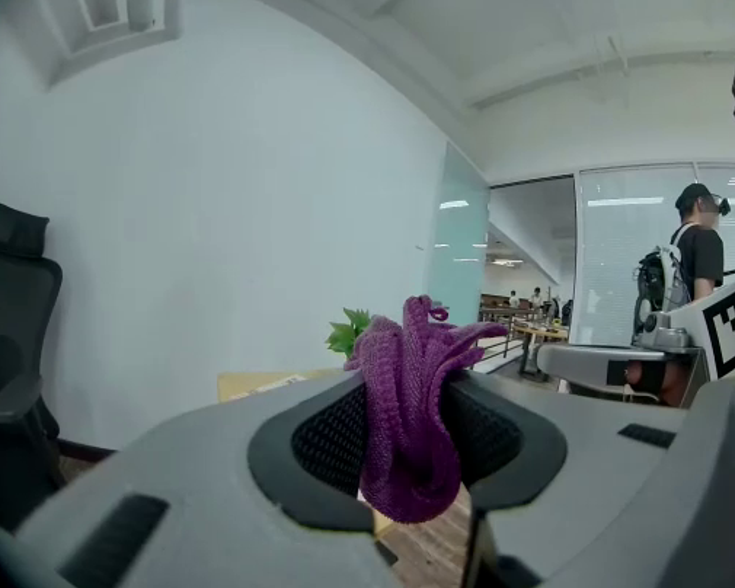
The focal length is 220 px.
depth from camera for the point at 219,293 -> Approximately 34.0 inches
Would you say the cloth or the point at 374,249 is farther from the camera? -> The point at 374,249
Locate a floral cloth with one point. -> This photo doesn't show any floral cloth.
